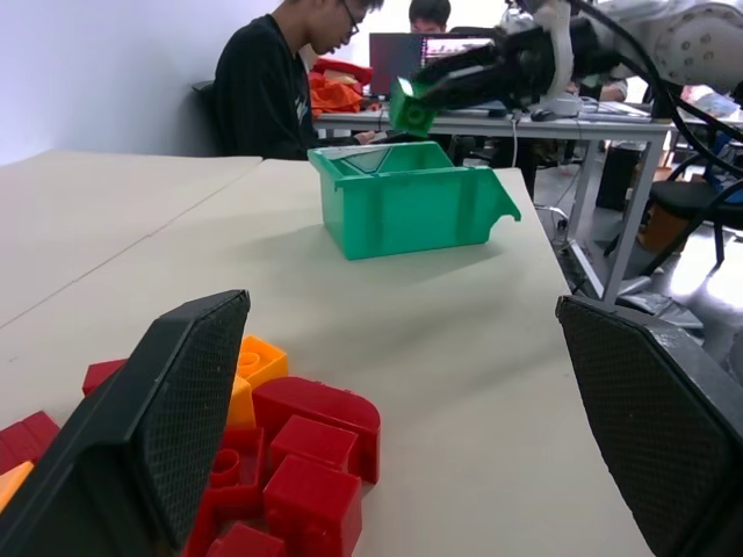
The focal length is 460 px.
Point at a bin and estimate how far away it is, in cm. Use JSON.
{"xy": [408, 214], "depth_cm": 40.1}
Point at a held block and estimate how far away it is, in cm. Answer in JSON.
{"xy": [410, 107], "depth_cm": 35.9}
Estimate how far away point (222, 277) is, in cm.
37.1
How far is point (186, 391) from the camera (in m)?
0.07
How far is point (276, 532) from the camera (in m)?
0.16
